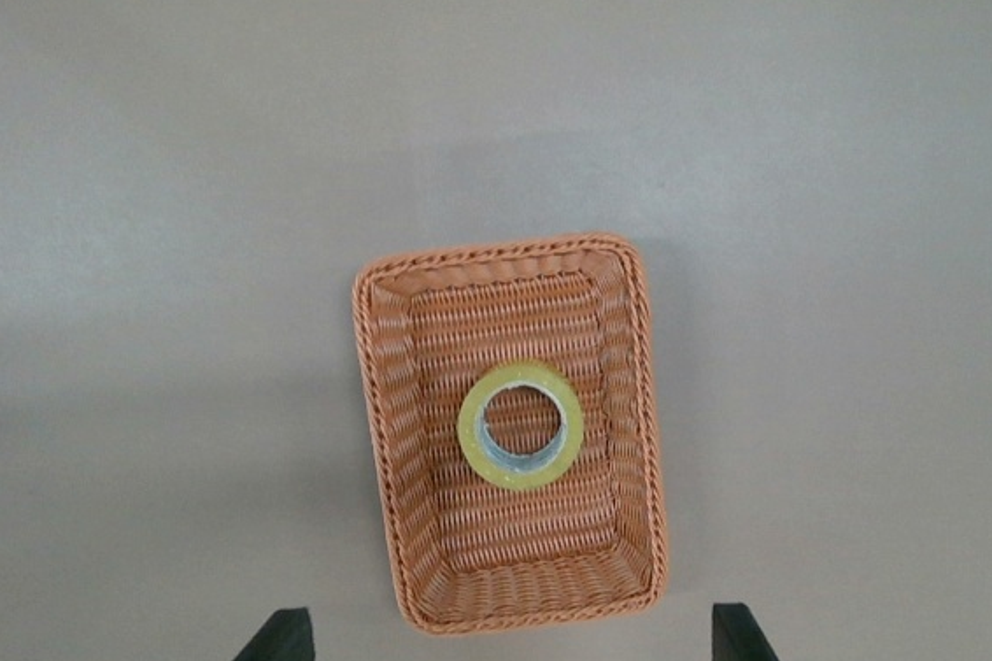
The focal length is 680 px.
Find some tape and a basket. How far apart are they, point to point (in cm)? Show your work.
Tape: pixel (521, 472), depth: about 62.0 cm
Basket: pixel (489, 556), depth: about 66.7 cm
Gap across the image: about 9.6 cm
Depth gap = 66.7 - 62.0 = 4.7 cm
Total distance = sqrt(gap across the image^2 + depth gap^2) = sqrt(9.6^2 + 4.7^2) = 10.7 cm
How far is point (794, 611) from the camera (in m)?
0.679
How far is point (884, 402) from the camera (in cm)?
64.8
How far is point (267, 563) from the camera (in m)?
0.655
